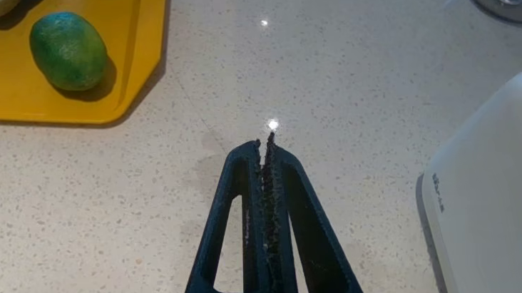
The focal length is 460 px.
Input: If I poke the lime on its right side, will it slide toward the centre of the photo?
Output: No.
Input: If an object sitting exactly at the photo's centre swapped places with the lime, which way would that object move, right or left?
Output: Left.
